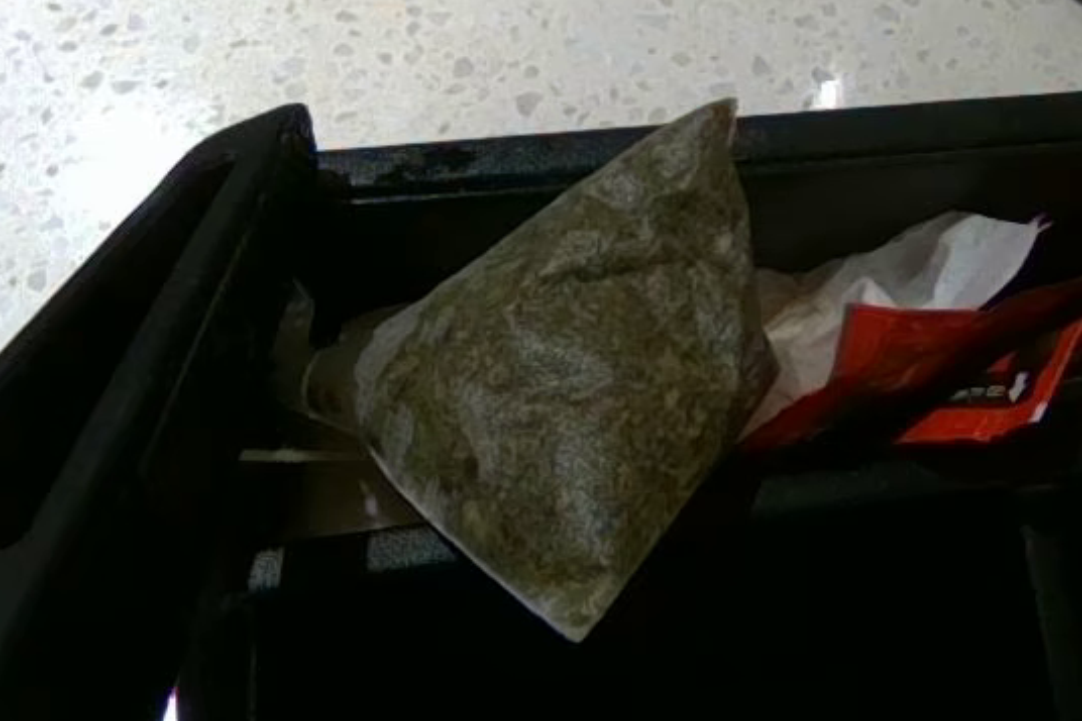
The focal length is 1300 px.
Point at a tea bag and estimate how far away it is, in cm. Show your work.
Location: (566, 380)
Edge pixels: (428, 520), (749, 222)
Span in pixels = sqrt((749 - 428)**2 + (520 - 222)**2) = 438 px
Physical span ~ 4.0 cm
Distance = focal length * physical span / span in pixels = 1300 * 4.0 / 438 = 11.9 cm
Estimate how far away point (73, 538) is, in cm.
7.7
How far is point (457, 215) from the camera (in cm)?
13.4
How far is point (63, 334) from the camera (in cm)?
9.0
